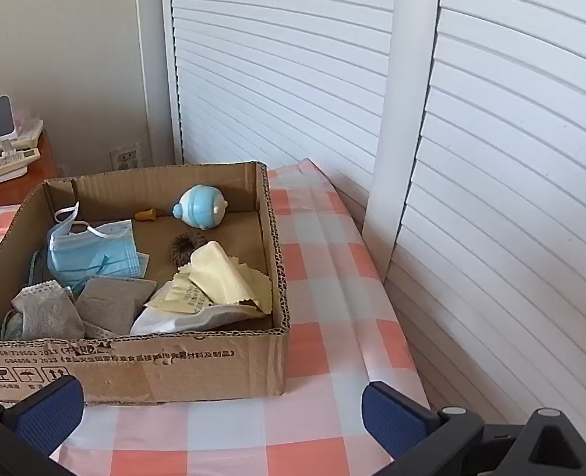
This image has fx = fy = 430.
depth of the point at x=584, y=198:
26.5cm
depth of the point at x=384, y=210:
46.5cm
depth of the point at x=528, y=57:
26.9cm
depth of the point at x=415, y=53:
36.0cm
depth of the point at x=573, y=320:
29.4cm
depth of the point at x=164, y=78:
103.0cm
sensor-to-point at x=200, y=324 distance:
27.8cm
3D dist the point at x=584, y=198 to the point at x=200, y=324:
29.1cm
